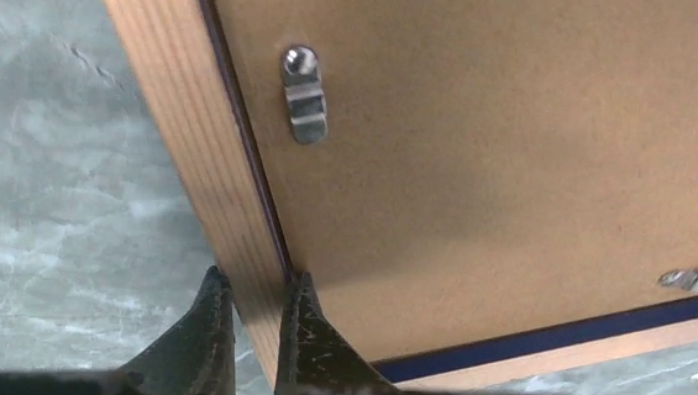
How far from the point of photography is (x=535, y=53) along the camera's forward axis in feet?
0.39

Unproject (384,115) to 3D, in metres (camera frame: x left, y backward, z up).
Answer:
(-0.008, -0.122, 0.018)

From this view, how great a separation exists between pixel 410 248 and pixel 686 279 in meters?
0.10

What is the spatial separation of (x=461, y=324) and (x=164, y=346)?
0.377ft

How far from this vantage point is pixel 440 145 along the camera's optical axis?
13.0 centimetres

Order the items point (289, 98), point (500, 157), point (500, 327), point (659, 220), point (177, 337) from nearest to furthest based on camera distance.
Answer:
point (177, 337), point (289, 98), point (500, 157), point (659, 220), point (500, 327)

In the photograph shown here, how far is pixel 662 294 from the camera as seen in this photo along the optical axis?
0.19 metres

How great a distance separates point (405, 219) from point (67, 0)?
9.3cm

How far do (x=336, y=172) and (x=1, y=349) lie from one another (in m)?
0.12

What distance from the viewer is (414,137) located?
127 millimetres

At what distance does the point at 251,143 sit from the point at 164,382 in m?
0.06

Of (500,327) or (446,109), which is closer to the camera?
(446,109)

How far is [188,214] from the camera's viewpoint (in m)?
0.14

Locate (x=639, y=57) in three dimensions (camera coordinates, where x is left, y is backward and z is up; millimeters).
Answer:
(-63, -125, 31)

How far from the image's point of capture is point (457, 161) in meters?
0.13

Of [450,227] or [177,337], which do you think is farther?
[450,227]

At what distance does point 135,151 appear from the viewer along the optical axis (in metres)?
0.12

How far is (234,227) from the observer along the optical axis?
0.399 feet

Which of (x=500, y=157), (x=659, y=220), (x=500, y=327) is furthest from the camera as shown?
(x=500, y=327)

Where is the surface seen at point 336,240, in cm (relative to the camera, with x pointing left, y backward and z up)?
(0.4, -14.3, -1.1)

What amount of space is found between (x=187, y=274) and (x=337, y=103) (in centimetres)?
7.2

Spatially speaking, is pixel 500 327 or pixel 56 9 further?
pixel 500 327

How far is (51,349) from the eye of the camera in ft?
0.53
